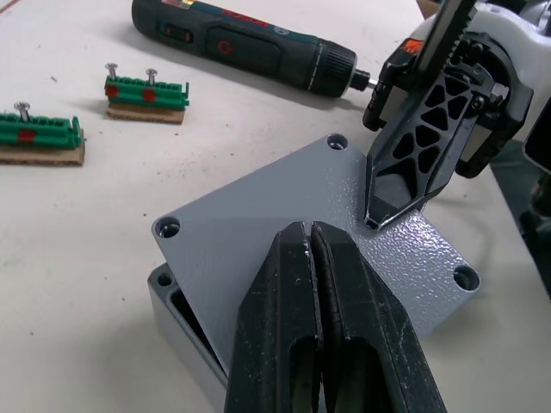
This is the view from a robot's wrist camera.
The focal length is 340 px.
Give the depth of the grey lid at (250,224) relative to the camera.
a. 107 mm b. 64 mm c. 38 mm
a
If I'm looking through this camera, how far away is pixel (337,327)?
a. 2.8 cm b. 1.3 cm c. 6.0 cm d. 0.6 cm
c
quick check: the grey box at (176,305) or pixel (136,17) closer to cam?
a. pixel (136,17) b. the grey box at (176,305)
b
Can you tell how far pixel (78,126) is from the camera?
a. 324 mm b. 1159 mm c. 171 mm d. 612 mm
c
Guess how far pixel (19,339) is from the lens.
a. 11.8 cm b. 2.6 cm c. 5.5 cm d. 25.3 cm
a
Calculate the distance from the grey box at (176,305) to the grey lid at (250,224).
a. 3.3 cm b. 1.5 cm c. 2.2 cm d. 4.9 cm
a
